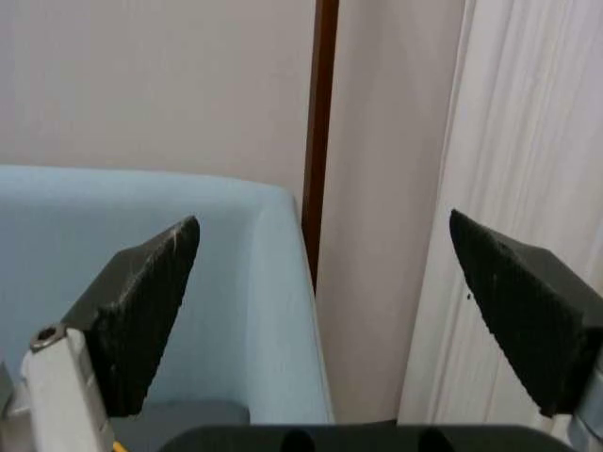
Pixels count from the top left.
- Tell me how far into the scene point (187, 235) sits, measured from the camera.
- The distance between the lens and point (187, 235) is 10.9 centimeters.
